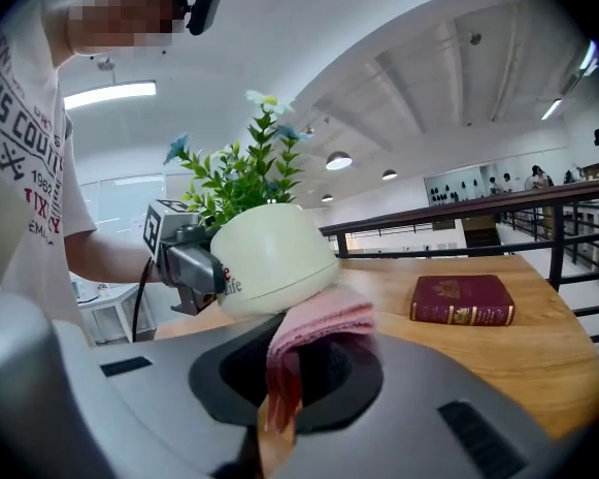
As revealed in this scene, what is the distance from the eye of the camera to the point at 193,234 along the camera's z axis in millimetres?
161

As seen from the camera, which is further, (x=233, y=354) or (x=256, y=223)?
(x=256, y=223)

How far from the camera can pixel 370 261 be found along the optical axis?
0.78m

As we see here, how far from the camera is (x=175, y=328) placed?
0.39 m

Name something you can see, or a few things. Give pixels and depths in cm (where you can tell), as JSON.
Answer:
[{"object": "pot", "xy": [271, 257], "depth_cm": 10.8}, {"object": "folded pink cloth", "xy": [320, 324]}]

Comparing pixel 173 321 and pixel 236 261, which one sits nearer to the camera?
pixel 236 261

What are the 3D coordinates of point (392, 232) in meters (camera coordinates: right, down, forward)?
(3.354, -0.238, 5.206)

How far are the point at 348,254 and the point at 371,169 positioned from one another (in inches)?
215.08

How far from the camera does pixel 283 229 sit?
4.18 inches

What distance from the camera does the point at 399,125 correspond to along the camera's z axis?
329.7cm

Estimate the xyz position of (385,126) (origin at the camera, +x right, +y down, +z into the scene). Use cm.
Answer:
(231.2, -299.6, 334.7)

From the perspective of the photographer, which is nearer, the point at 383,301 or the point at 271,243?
the point at 271,243

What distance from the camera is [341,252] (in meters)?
1.10

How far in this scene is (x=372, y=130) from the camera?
137.63 inches

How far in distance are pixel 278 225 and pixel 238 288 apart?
5.0 cm

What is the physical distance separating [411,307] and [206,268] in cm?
37.8

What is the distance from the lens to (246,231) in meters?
0.11

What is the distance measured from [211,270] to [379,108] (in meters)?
4.43
